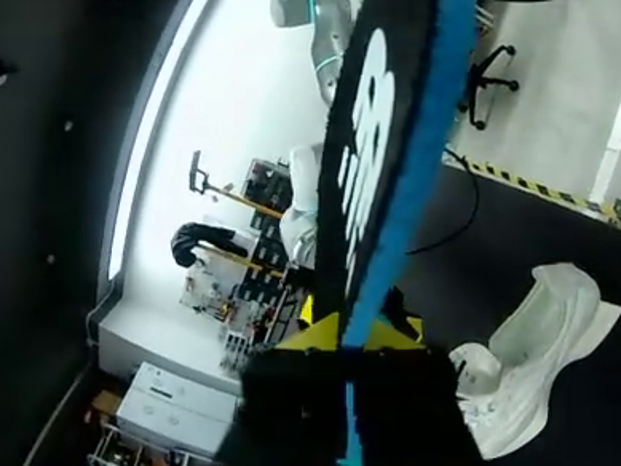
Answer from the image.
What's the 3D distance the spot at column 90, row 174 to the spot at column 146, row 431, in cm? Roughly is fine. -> 261cm
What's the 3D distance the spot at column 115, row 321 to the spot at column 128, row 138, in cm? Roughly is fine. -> 215cm
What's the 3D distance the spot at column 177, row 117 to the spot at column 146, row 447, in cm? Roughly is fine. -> 341cm
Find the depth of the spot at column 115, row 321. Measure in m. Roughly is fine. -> 3.48m
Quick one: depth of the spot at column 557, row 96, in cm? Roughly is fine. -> 133cm
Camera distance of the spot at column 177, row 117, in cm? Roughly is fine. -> 321cm
